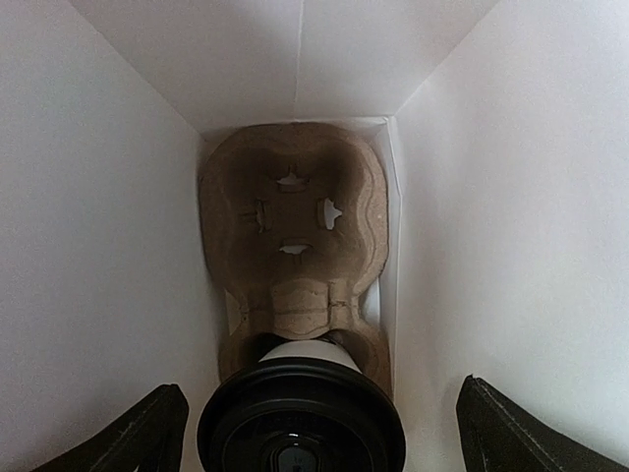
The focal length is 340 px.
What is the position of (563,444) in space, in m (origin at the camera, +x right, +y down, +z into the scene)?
(0.055, 0.047, 0.050)

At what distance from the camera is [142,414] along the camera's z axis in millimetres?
73

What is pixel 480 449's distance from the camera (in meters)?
0.08

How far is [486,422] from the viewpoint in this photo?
0.08 metres

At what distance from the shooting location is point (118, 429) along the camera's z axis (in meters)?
0.06

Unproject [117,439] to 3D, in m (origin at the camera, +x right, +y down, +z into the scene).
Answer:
(-0.048, 0.049, 0.060)

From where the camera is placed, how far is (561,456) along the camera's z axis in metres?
0.05

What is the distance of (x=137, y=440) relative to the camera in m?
0.07

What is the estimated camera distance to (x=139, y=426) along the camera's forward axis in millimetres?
69

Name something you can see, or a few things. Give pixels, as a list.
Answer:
- takeout coffee (300,417)
- brown pulp carrier (295,226)

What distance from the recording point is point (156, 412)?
0.08 m
